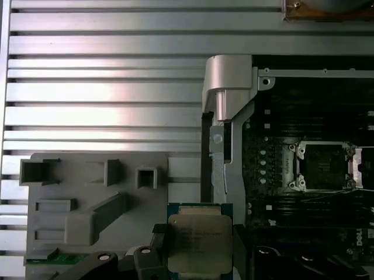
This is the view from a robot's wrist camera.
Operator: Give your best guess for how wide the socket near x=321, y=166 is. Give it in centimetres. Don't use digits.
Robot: seven centimetres
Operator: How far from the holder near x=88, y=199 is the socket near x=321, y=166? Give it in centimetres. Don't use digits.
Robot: thirty-five centimetres
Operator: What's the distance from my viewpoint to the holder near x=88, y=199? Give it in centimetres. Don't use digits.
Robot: thirty-six centimetres
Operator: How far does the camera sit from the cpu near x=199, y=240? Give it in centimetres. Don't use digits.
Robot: fifteen centimetres
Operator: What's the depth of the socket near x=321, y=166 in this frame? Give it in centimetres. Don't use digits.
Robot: thirty-four centimetres
